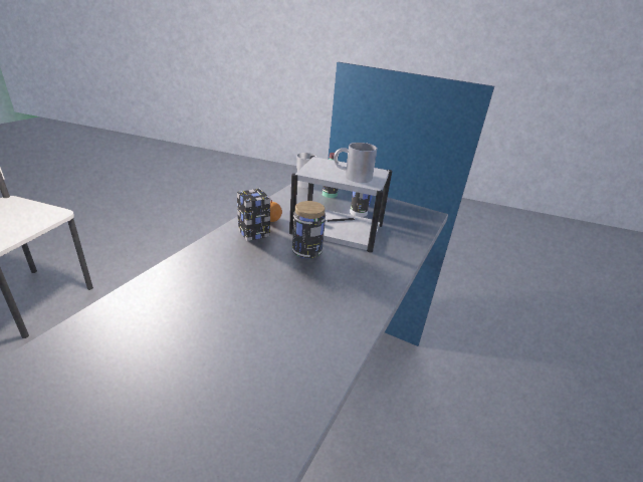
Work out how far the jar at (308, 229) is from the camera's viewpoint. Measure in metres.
1.0
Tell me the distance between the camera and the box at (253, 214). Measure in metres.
1.1
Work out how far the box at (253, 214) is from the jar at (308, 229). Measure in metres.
0.2
